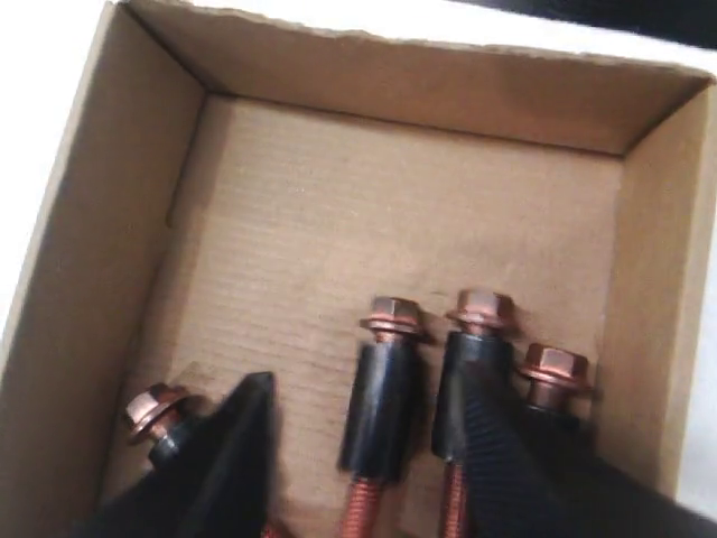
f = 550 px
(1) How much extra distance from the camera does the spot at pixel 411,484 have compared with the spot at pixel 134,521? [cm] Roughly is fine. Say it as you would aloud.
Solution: Eight centimetres.
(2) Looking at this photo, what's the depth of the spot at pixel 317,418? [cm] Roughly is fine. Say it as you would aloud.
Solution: Fifteen centimetres.
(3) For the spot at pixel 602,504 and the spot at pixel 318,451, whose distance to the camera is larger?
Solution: The spot at pixel 318,451.
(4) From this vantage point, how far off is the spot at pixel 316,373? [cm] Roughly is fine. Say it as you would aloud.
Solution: Fifteen centimetres.
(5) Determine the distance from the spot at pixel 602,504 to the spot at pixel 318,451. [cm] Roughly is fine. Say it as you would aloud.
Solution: Nine centimetres.
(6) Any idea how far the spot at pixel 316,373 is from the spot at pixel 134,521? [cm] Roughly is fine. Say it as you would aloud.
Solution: Nine centimetres.
